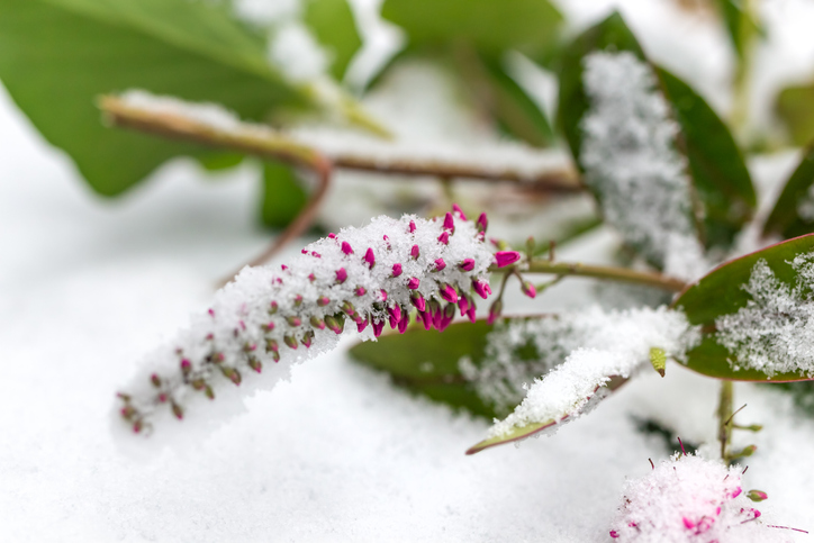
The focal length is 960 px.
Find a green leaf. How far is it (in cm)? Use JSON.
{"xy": [711, 163], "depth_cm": 17.4}
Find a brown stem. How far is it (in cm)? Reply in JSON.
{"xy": [308, 153], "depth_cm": 19.2}
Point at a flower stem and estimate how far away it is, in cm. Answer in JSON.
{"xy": [604, 274], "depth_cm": 14.8}
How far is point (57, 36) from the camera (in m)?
0.203
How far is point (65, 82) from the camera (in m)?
0.210
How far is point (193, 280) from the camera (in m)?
0.210
